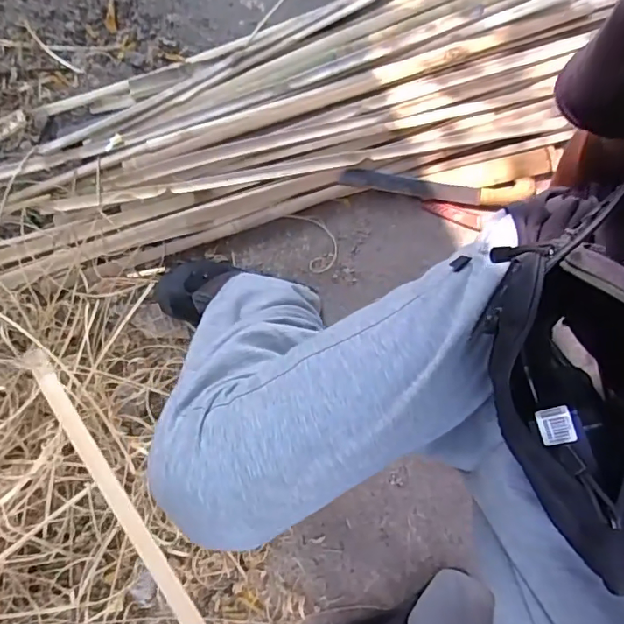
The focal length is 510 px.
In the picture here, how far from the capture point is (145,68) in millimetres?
900

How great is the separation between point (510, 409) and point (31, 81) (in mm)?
961

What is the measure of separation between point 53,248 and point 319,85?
52.5cm

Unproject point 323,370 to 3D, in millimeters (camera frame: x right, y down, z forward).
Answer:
(9, 47, 400)

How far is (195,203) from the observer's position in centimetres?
83.8

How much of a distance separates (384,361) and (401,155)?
557mm

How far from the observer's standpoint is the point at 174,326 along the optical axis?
81.7cm

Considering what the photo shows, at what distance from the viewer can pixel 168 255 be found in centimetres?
84.1

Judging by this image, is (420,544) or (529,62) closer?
(420,544)

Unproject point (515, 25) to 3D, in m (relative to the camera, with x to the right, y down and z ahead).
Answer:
(0.360, -0.507, 0.905)

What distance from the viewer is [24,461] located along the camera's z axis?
27.64 inches

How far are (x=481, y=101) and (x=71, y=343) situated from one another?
79.3 centimetres

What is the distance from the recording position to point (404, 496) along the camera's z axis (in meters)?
0.78

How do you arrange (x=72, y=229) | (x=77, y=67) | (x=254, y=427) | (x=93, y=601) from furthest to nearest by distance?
1. (x=77, y=67)
2. (x=72, y=229)
3. (x=93, y=601)
4. (x=254, y=427)

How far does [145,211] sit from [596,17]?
0.86m

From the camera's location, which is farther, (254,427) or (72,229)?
(72,229)

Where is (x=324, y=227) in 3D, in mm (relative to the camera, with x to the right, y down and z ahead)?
(21, -144, 867)

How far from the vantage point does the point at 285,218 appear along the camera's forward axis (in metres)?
0.86

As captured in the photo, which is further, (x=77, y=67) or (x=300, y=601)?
(x=77, y=67)

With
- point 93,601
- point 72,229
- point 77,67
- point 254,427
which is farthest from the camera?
point 77,67

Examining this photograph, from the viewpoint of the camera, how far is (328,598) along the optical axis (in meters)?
0.74

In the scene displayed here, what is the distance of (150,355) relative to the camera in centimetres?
78.9

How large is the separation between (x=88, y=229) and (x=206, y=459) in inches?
23.50
